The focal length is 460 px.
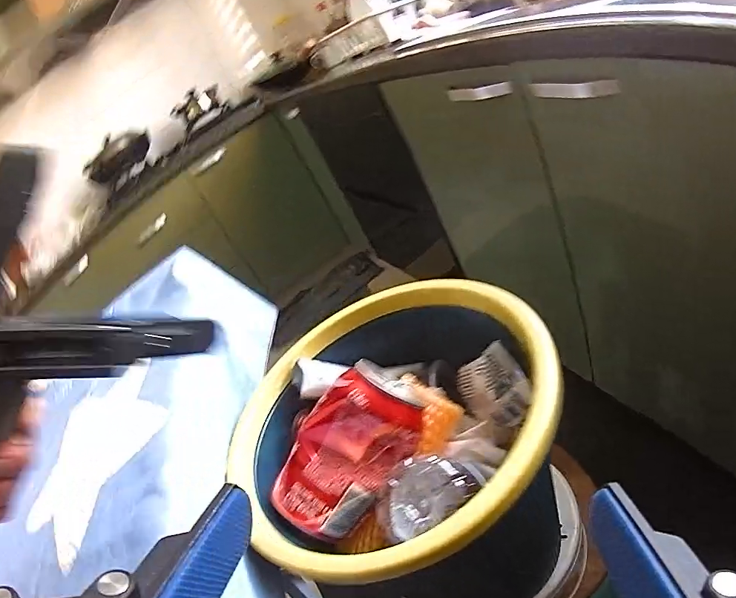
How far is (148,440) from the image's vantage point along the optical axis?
0.284m

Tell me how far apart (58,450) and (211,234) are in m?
1.348

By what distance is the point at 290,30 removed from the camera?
74.96 inches

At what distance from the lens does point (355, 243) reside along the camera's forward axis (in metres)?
1.863

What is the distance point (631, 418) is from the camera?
767 millimetres

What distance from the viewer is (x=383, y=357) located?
1.202 feet

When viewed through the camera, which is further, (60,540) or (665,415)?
(665,415)

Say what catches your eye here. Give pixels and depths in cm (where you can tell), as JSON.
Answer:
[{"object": "crushed red can", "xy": [344, 454], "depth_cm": 26.2}, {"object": "clear bottle", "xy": [426, 498]}, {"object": "white tube", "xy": [318, 374]}, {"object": "yellow-rimmed bin", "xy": [544, 365], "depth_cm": 22.9}]

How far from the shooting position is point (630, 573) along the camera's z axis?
0.235ft

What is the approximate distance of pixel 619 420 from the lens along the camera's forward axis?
782mm

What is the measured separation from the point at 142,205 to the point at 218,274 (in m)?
1.193

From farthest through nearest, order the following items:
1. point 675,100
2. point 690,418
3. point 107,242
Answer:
1. point 107,242
2. point 690,418
3. point 675,100

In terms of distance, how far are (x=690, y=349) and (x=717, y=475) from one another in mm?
302

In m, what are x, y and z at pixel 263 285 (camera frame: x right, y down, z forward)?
(-0.416, -0.061, 1.779)

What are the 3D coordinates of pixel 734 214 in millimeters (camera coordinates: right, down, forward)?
(353, -101, 337)

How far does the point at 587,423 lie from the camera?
818mm

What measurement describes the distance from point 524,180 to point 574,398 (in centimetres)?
49.6

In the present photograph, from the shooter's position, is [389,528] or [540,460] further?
[389,528]
